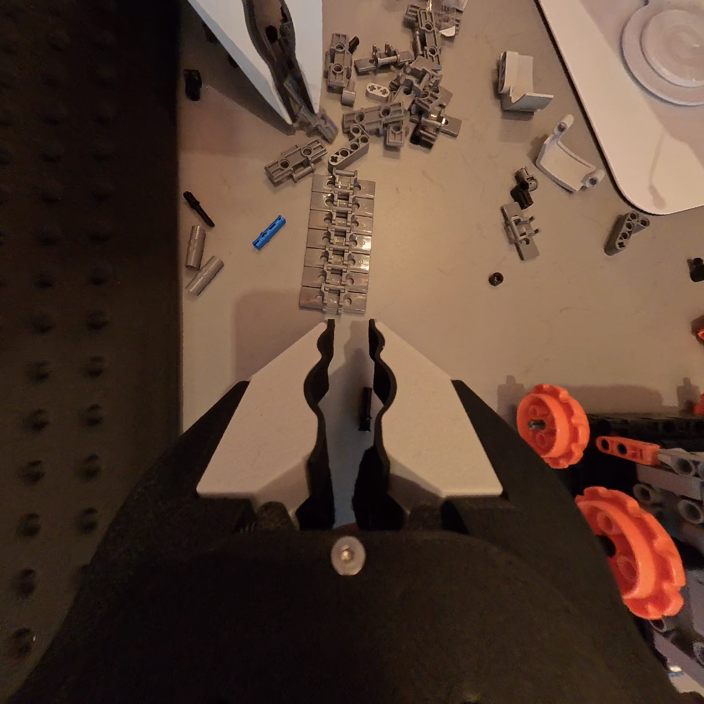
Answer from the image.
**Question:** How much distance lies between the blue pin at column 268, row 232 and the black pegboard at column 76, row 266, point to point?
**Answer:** Just about 9.3 centimetres.

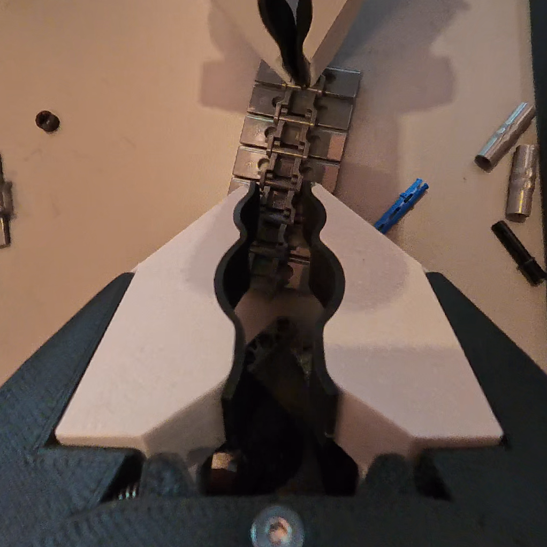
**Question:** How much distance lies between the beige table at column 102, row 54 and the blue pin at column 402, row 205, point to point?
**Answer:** Just about 13.2 centimetres.

